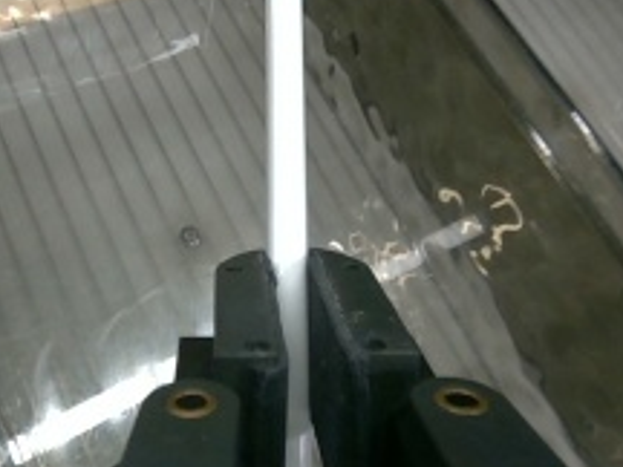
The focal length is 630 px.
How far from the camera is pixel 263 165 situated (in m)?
0.231

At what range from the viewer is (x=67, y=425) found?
0.581 feet

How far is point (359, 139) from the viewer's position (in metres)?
0.242

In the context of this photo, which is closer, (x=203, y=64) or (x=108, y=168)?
(x=108, y=168)

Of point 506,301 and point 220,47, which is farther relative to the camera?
point 220,47

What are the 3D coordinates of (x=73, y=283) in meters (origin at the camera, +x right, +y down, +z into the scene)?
(-0.078, 0.016, 0.195)

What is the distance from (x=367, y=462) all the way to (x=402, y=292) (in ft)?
0.490

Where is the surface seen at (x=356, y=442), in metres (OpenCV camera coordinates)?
(0.005, 0.025, 0.076)

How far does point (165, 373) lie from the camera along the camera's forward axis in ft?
0.626

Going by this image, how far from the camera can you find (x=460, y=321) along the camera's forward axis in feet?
0.731

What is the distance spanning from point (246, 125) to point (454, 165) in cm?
7.8

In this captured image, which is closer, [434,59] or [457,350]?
[434,59]

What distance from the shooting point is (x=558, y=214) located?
173mm

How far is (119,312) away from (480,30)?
0.136 metres

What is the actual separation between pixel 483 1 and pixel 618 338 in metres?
0.097

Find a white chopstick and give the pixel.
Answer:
(284,102)

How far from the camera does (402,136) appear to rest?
0.739 feet

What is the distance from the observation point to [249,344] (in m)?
0.080
